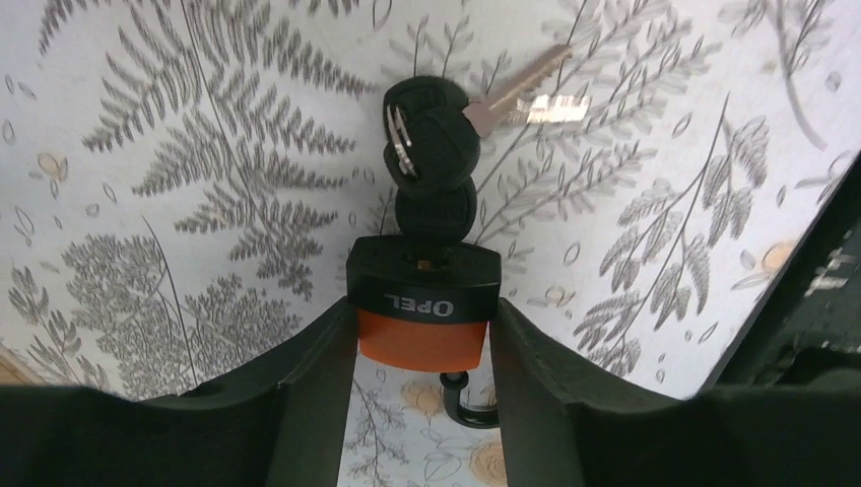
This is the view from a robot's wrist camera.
how far left-right is the black-headed key located at (435, 208) relative to the hand
Reply in plain English.
With respect to the gripper tips, the lateral displacement of the black-headed key located at (435, 208) is 0.3 centimetres to the right.
Please report the distance between the fingertips and the lock located at (423, 289). Reply in plain English.
The distance separating the lock located at (423, 289) from the fingertips is 2.4 centimetres.
What is the remaining forward travel for the fingers to reach the black-headed key located at (435, 208)? Reply in plain English.
The forward distance from the fingertips along the approach axis to the black-headed key located at (435, 208) is 0.8 centimetres.
